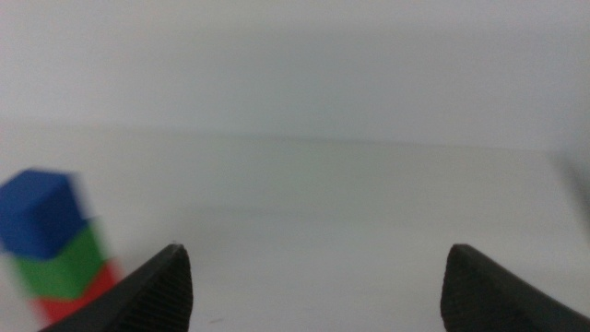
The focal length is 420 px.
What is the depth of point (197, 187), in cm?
55.7
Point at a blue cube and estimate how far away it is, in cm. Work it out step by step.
Pixel: (41, 218)
Edge pixels: (43, 171), (43, 259)
Apparent span = 259 - 171 = 88 px
True span ≈ 7.1 cm
Depth = focal length * true span / apparent span = 420 * 7.1 / 88 = 33.9 cm
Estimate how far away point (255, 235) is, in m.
0.481
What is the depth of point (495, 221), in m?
0.494
